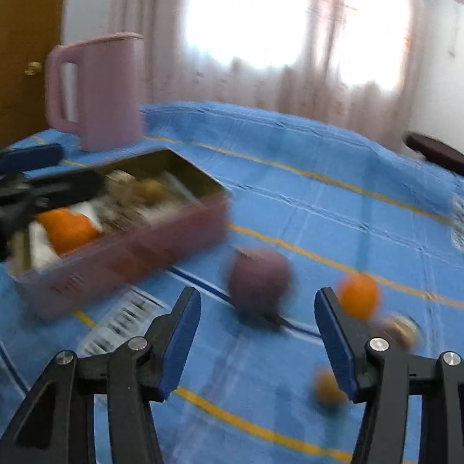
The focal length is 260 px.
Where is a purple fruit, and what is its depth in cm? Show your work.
Location: (260, 279)
Opposite edges: (253, 312), (265, 249)
Size in the image = sqrt((265 - 253)^2 + (312 - 249)^2) = 64 px
True size ≈ 4.1 cm
Depth = focal length * true size / size in the image = 260 * 4.1 / 64 = 16.7 cm
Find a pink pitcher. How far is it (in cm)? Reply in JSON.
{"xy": [104, 92], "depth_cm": 34.8}
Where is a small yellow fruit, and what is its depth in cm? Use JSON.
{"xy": [328, 390], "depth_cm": 12.8}
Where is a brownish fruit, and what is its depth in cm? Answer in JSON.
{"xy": [400, 328], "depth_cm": 14.3}
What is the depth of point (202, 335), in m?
0.162
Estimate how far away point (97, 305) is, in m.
0.166
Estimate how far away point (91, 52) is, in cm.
29.5
